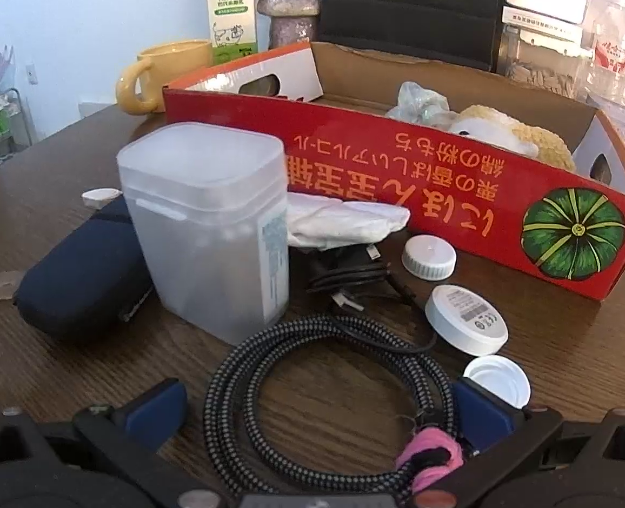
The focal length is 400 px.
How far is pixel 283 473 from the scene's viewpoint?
124 millimetres

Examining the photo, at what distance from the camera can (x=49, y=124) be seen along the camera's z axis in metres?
1.342

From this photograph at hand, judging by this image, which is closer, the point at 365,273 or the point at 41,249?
the point at 365,273

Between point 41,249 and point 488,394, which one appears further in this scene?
point 41,249

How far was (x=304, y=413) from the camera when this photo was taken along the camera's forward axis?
0.150 m

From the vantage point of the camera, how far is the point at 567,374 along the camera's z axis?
162 mm

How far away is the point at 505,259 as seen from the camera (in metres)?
0.219

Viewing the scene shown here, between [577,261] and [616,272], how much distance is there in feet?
0.086

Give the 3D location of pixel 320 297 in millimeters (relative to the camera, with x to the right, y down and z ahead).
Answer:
(4, 22, 199)

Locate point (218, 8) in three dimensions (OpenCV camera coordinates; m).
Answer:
(-0.149, -0.392, 0.540)

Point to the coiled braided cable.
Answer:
(317, 374)

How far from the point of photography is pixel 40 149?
40.1cm

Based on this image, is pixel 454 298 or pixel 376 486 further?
pixel 454 298

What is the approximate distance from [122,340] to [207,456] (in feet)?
0.253

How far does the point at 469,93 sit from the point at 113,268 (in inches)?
14.54

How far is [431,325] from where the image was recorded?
18.6cm

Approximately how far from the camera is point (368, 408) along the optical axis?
5.99 inches

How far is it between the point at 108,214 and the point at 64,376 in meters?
0.099
